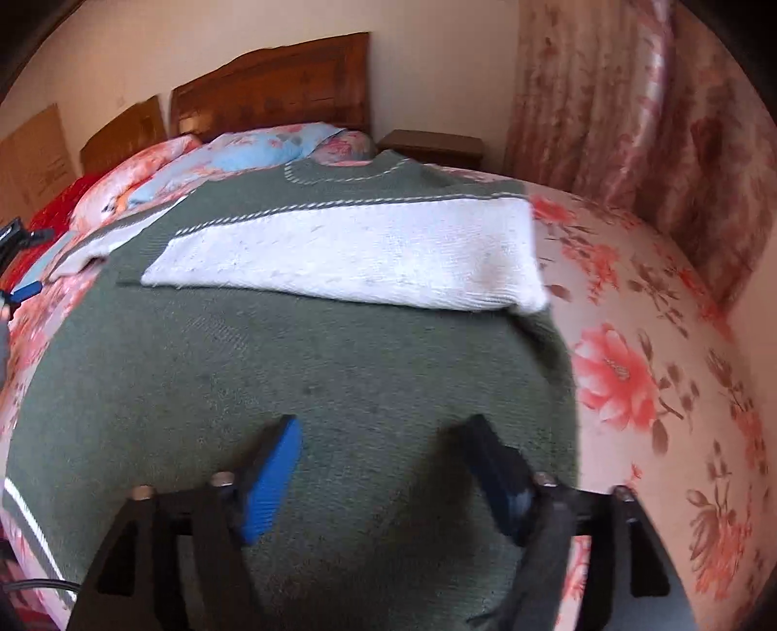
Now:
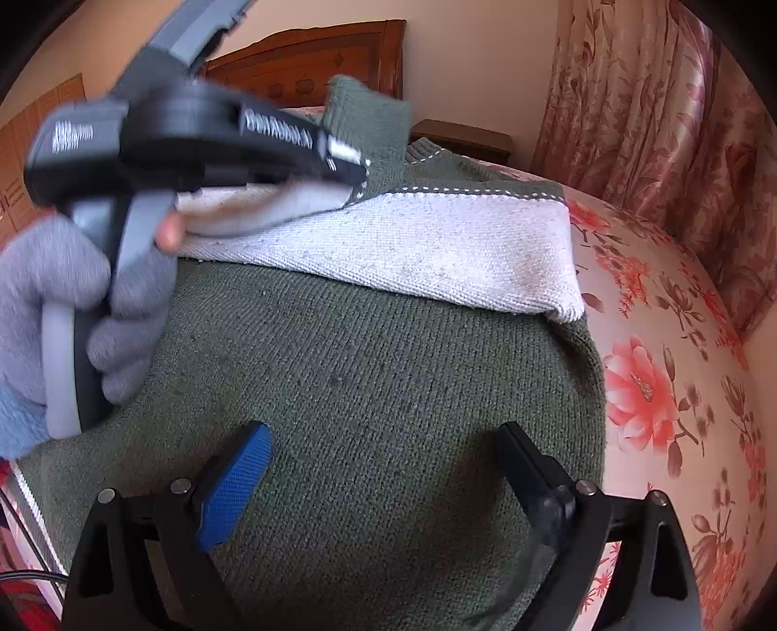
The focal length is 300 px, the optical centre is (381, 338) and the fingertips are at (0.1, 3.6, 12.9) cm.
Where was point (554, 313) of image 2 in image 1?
[516, 307]
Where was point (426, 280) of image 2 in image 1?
[388, 288]
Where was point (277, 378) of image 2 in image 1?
[254, 391]
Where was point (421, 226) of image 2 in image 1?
[384, 236]
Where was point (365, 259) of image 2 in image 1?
[331, 273]
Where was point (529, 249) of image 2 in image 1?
[489, 248]
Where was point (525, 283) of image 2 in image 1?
[484, 280]
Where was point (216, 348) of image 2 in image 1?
[197, 367]
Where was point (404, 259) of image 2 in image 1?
[368, 270]
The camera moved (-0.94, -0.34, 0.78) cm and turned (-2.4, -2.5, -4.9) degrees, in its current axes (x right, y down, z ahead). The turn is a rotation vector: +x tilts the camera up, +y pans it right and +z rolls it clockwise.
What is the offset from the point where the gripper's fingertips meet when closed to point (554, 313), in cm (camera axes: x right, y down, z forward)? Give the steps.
Same point in image 1: (516, 307)
Lens distortion: too large to triangulate
Estimated depth ≈ 13.1 cm
Right of the camera ≈ 8.6 cm
Down from the camera ≈ -1.2 cm
From the fingertips = (right, down, depth) - fingertips = (8.6, -1.2, 13.1) - (0.1, 3.6, 12.9) = (8.5, -4.8, 0.2) cm
If I closed now, would that point be between the fingertips? no
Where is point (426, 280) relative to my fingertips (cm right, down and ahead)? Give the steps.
Same point in image 1: (388, 288)
Lens distortion: small
With the camera's turn undone = (388, 288) rotated by (2.4, 2.5, 4.9) degrees = (406, 276)
Shift in x = 406 - 426 = -20 px
Pixels from centre = 406 - 381 = 25 px
Depth = (focal length * move right - pixels from centre * move ahead) / shift = (300 * (-0.94) - 25 * 0.78) / (-20) = (-282 - 19.5) / (-20) = -301.5 / (-20) = 15.1 cm
Right of the camera = (x - centre x) * depth / focal length = (426 - 381) * 15.1 / 300 = 2.3 cm
Down from the camera = (y - centre y) * depth / focal length = (280 - 338) * 15.1 / 300 = -2.9 cm
From the fingertips = (right, down, depth) - fingertips = (2.3, -2.9, 15.1) - (0.1, 3.6, 12.9) = (2.2, -6.5, 2.2) cm
If I closed now, would that point be between the fingertips? no
